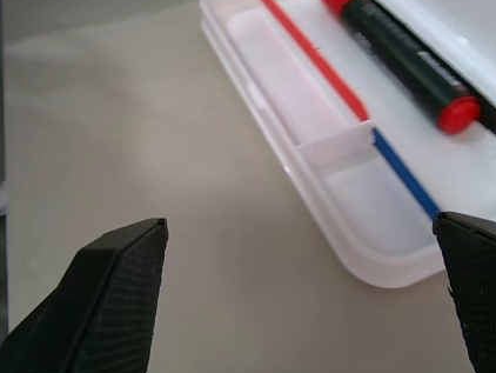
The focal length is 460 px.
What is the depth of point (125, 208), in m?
0.20
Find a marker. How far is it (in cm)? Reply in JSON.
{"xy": [441, 93], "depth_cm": 19.4}
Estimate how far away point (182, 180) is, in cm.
20.2
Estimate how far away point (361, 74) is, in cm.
23.0
